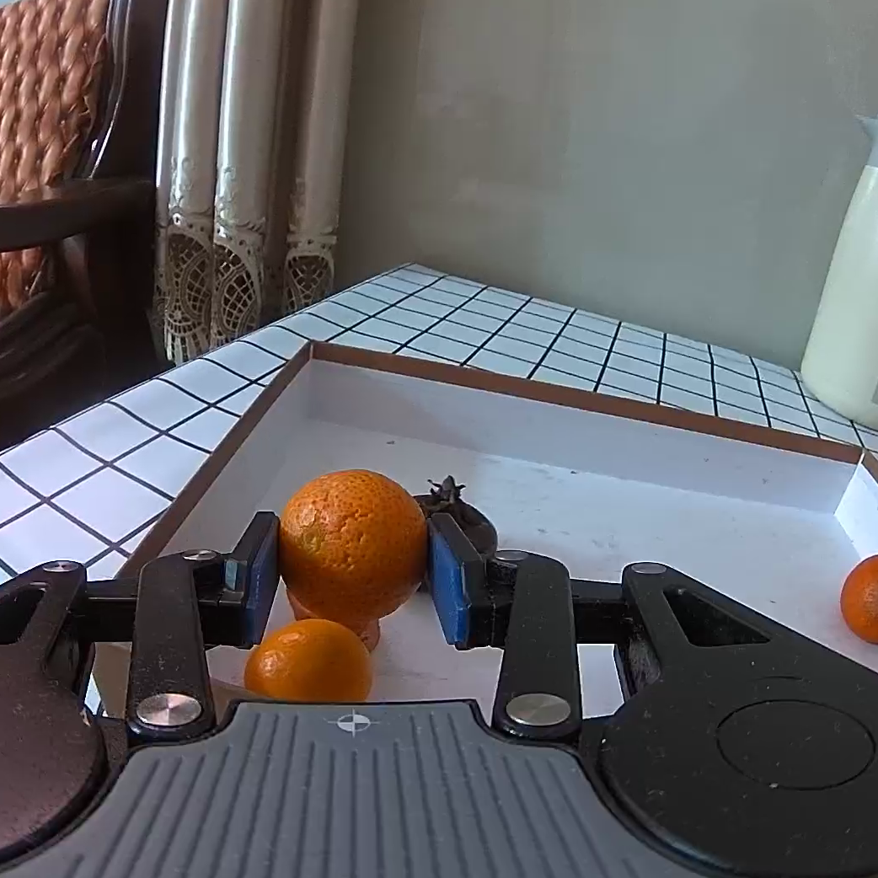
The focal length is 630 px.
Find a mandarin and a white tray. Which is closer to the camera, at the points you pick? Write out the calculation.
Mandarin: pixel (352, 533), depth: about 12.8 cm
White tray: pixel (600, 484), depth: about 29.7 cm
Depths: 12.8 < 29.7
Closer: mandarin
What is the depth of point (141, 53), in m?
0.625
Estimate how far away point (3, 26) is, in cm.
72.4
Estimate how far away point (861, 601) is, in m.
0.189
